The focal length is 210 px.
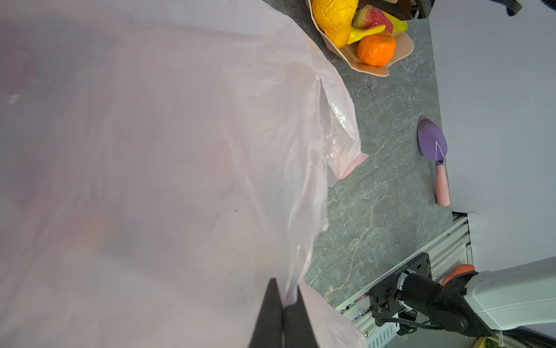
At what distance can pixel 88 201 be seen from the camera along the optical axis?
20.6 centimetres

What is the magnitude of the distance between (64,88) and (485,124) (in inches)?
30.73

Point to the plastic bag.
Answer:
(169,148)

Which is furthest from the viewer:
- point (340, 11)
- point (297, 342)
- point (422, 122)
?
point (422, 122)

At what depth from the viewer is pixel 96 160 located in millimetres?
209

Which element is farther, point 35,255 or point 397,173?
point 397,173

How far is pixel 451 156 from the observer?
1.935ft

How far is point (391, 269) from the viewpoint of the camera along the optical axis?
1.491ft

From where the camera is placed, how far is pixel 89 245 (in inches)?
7.90

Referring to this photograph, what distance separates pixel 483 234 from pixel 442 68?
1.446ft

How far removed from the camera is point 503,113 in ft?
1.60

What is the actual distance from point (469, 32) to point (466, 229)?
48.7 centimetres

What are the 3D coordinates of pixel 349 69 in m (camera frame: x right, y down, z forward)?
(0.138, -0.188, 0.404)

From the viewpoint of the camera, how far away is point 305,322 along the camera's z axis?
69mm

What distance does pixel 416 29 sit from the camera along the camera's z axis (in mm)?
521

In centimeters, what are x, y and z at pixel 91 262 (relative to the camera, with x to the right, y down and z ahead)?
(-17.8, 7.8, 19.9)

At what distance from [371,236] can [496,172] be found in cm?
38.9

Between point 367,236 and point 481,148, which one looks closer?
point 367,236
